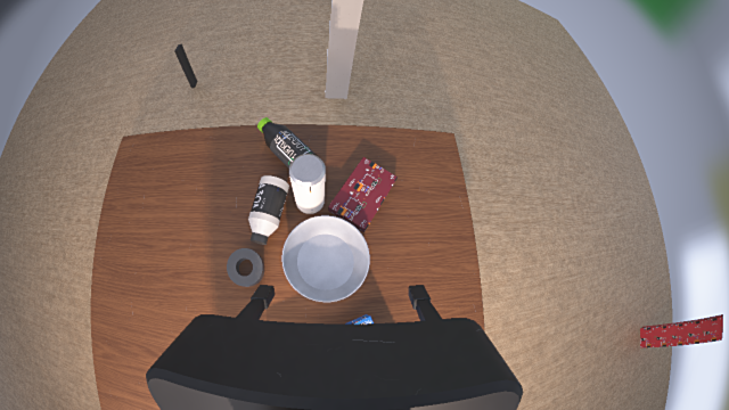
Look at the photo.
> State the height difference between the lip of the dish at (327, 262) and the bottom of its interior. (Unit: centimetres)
4.5 centimeters
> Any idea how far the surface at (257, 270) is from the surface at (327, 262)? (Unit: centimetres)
12.3 centimeters
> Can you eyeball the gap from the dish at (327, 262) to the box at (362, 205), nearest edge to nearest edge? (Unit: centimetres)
1.8 centimeters
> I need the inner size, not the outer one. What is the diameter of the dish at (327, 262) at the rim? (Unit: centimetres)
13.9 centimeters
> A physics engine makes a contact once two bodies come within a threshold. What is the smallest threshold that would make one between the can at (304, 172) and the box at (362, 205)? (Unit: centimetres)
1.2 centimeters
